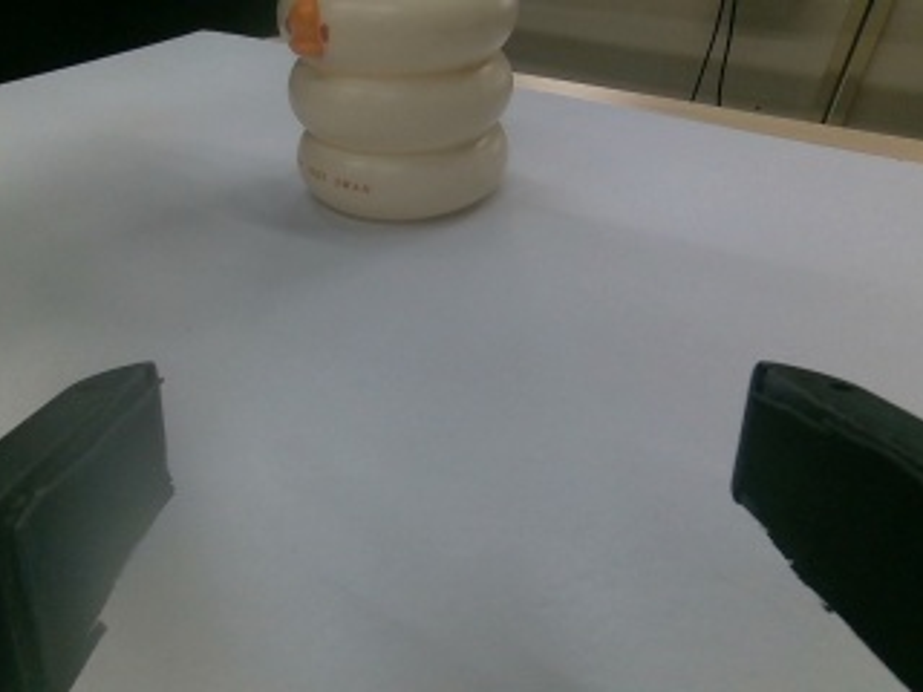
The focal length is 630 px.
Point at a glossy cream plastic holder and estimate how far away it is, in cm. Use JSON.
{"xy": [402, 70], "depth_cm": 24.5}
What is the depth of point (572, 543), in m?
0.155
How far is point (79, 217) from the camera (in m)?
0.311
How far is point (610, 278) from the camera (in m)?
0.247
